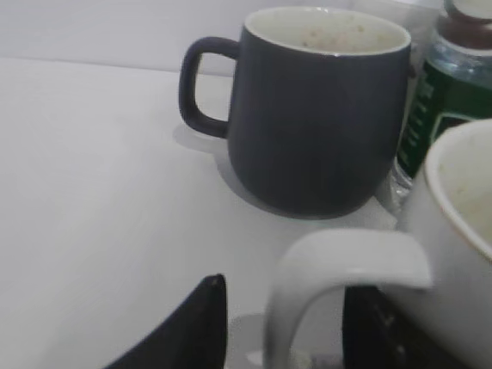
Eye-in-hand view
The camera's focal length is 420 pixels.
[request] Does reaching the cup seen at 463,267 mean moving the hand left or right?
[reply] right
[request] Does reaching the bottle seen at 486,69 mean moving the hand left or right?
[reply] right
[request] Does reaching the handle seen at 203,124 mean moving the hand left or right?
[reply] left
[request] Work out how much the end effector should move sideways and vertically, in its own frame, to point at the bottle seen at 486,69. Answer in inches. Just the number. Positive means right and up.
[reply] 3.1, 2.4
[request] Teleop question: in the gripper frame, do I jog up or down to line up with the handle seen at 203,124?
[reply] up
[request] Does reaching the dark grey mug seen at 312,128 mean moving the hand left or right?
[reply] right
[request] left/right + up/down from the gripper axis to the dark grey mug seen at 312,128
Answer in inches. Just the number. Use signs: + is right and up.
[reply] 0.5, 1.4
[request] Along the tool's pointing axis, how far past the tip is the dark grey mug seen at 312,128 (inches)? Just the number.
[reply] 3.1
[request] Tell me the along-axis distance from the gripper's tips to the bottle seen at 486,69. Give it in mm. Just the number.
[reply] 72
